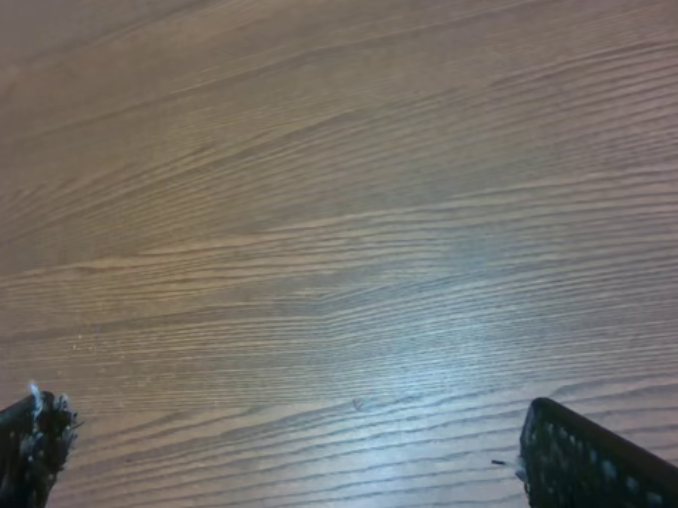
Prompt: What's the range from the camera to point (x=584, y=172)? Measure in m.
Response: 0.393 m or so.

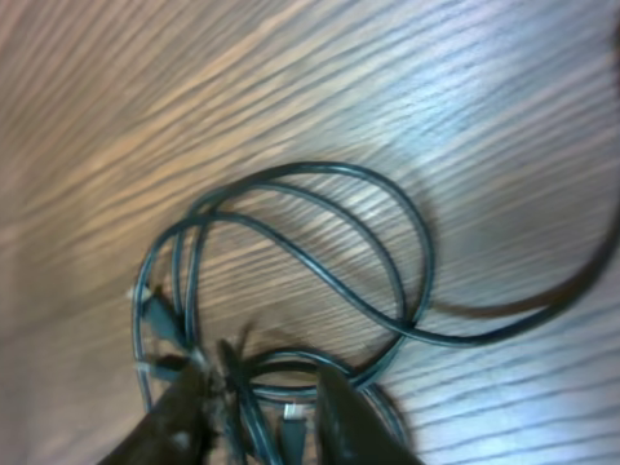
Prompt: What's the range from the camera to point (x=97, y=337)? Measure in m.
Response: 0.272 m or so.

